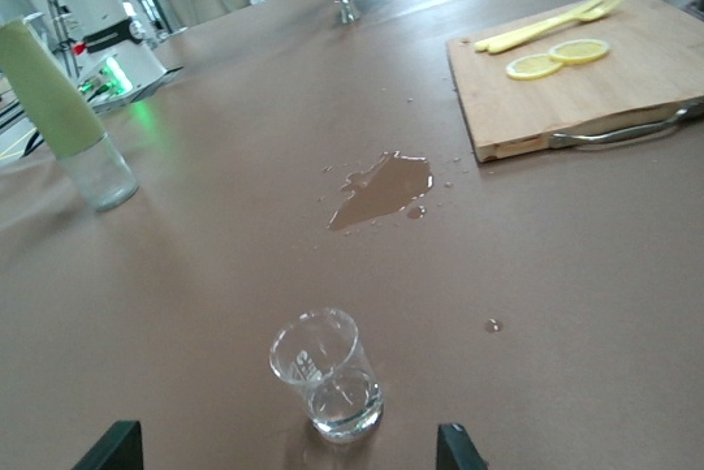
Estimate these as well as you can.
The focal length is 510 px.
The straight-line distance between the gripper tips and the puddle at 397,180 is 13.8 in.
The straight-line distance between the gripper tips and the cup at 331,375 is 3.5 in.
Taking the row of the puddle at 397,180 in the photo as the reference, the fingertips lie below it.
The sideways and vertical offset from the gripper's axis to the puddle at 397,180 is 3.2 in right and 3.5 in up.
